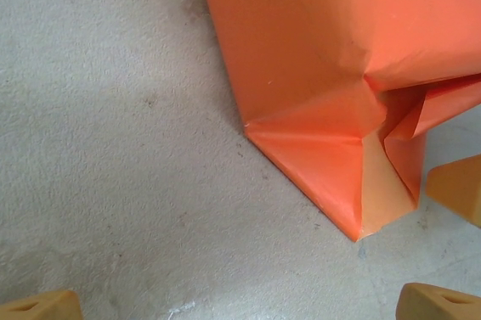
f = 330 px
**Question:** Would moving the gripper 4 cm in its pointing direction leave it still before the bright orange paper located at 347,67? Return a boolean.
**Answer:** false

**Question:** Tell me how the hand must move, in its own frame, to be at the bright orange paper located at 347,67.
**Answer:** 3.0 cm to the right, then 6.0 cm up, then 2.4 cm forward

